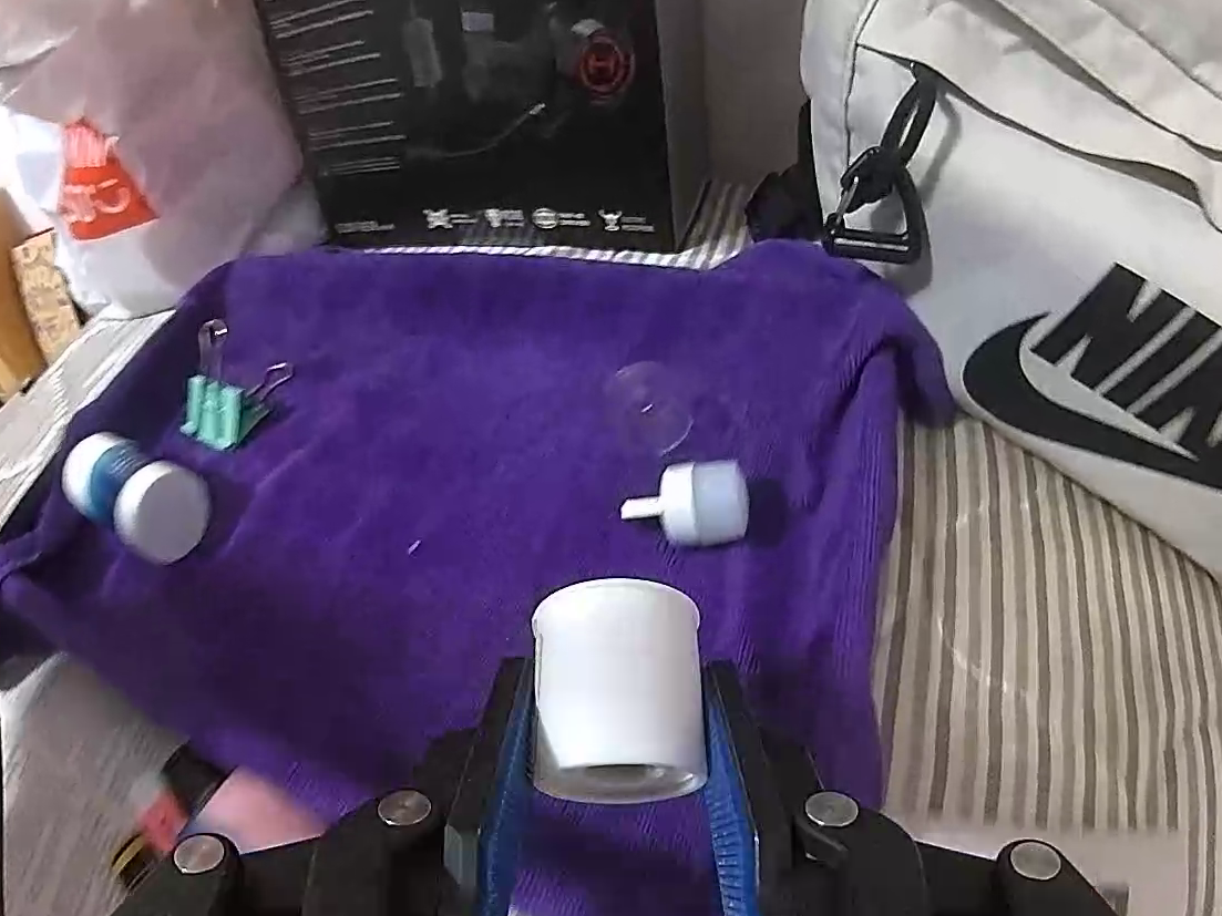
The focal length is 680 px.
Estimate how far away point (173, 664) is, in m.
0.20
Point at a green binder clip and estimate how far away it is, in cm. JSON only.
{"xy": [225, 409], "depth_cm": 25.5}
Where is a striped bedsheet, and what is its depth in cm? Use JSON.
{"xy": [1048, 639], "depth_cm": 17.5}
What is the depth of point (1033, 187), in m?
0.15
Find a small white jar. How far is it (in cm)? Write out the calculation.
Position in the image: (618, 695)
Endpoints: (535, 693), (700, 688)
Size in pixels = sqrt((700 - 535)^2 + (693 - 688)^2) = 165 px
True size: about 2.7 cm
Depth = focal length * true size / size in pixels = 680 * 2.7 / 165 = 11.1 cm
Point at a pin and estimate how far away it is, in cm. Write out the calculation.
Position in the image: (699, 506)
Endpoints: (621, 508), (749, 502)
Size in pixels = sqrt((749 - 621)^2 + (508 - 502)^2) = 128 px
True size: about 3.7 cm
Depth = focal length * true size / size in pixels = 680 * 3.7 / 128 = 19.7 cm
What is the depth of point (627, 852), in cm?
15.0
